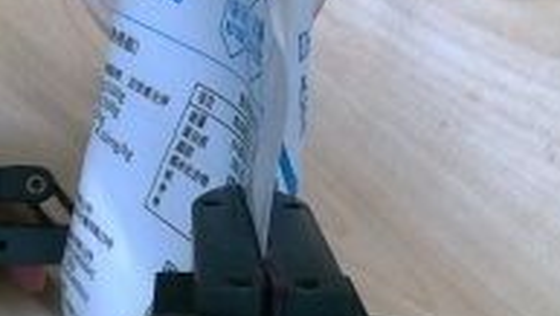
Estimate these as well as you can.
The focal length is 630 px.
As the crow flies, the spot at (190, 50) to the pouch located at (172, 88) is 0.9 cm.
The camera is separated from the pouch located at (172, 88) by 13.7 cm.
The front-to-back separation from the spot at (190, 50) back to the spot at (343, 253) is 13.7 cm.
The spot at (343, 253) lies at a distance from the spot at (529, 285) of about 7.9 cm.
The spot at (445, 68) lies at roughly 28.1 cm from the camera.
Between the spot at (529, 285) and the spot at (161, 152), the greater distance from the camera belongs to the spot at (529, 285).
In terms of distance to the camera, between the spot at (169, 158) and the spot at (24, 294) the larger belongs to the spot at (24, 294).
